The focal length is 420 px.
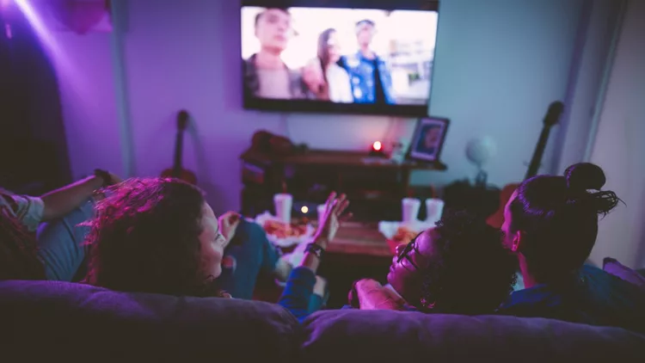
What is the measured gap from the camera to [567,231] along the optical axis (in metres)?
1.12

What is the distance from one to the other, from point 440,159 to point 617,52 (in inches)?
52.8

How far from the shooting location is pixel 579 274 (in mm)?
1122

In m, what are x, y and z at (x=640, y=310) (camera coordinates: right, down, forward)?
(0.76, 0.31, 1.00)

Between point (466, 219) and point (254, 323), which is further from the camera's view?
point (466, 219)

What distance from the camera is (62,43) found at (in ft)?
10.2

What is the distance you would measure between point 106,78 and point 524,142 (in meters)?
3.27

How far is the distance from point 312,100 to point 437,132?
3.10 feet

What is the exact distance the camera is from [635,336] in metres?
0.79

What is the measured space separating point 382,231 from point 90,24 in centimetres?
261

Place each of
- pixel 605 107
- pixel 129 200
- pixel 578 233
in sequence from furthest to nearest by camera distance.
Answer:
pixel 605 107, pixel 578 233, pixel 129 200

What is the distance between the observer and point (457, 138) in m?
3.29

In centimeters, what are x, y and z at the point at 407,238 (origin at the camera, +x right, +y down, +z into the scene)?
(41, 28, 204)

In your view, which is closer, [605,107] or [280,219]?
[280,219]

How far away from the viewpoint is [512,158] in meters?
3.33

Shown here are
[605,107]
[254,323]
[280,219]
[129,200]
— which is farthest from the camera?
[605,107]

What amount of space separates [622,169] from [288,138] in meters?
2.24

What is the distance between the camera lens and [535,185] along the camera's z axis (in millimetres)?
1241

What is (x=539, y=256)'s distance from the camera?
115 centimetres

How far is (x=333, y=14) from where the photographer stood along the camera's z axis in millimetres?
2916

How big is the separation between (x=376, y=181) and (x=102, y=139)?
2.18 metres

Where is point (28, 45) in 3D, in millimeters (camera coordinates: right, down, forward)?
(-2090, -970, 2980)

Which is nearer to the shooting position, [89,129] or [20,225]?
[20,225]
